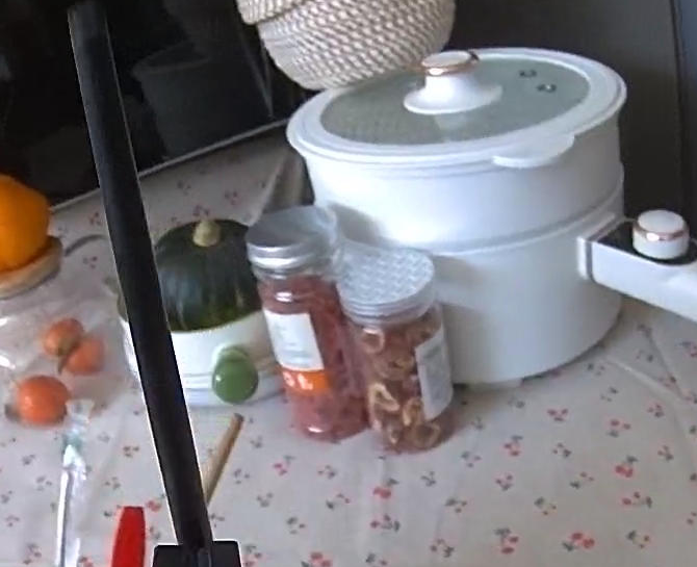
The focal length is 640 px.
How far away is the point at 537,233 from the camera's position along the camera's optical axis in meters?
0.46

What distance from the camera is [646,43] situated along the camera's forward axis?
2.124ft

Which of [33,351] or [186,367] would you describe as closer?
[186,367]

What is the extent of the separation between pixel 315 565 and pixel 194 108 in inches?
17.85

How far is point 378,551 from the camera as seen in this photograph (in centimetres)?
42.4

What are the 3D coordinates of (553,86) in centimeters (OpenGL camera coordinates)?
(14.5, 13.5, -51.0)

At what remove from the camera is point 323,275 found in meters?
0.47

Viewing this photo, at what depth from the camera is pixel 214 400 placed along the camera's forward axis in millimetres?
548

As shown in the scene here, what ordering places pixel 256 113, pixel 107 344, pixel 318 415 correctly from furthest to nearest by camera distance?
pixel 256 113 → pixel 107 344 → pixel 318 415

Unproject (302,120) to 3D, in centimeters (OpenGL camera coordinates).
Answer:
(-3.1, 11.8, -54.9)

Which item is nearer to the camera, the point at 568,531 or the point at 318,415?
the point at 568,531

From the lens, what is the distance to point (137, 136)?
691mm

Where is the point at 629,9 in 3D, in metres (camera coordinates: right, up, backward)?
(0.267, 0.251, -0.649)

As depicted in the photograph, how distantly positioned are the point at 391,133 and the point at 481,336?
0.463 feet

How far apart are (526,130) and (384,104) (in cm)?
13.4

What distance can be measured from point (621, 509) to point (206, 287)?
32.1cm

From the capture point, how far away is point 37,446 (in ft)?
1.81

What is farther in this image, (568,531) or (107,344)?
(107,344)

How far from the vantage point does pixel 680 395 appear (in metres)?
0.49

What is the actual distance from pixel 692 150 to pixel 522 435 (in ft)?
1.12

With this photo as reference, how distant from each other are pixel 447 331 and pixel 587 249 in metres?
0.10

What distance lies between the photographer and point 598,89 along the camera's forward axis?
488mm

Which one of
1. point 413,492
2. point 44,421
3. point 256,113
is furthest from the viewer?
point 256,113
